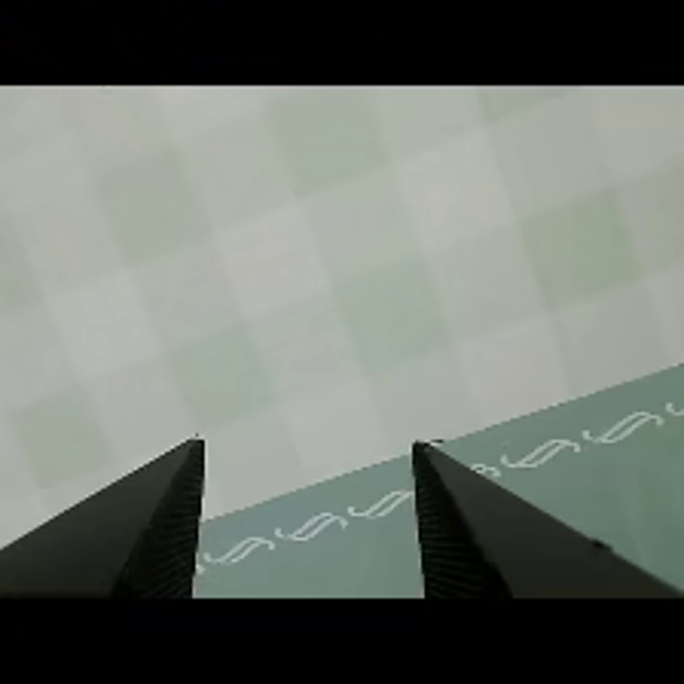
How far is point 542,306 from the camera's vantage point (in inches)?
11.76

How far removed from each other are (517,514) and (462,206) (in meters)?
0.216

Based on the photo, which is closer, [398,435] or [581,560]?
[581,560]

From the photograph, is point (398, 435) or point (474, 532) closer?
point (474, 532)

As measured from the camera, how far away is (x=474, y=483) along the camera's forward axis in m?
0.106

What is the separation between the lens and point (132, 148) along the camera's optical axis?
0.300m

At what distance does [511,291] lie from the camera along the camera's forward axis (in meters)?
0.299

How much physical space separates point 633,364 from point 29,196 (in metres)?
0.261

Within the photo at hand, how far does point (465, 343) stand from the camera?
0.305m

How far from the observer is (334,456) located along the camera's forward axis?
32.0 cm

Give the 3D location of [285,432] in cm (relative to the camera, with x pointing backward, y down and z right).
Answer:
(-32.0, 3.4, -1.4)

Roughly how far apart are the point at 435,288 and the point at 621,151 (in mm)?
88

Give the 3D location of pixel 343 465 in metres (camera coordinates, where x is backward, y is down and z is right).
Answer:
(-0.320, 0.049, 0.011)

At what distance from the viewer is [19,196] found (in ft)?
1.013

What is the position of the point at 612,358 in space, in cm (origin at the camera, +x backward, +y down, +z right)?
(-30.1, 0.2, 12.0)

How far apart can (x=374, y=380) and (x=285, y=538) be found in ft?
0.274

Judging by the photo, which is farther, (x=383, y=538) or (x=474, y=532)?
(x=383, y=538)

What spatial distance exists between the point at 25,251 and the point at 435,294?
0.174 meters

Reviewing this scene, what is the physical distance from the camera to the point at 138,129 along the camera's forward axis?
0.298m

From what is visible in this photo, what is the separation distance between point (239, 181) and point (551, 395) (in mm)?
156

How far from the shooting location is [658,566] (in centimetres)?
31.6
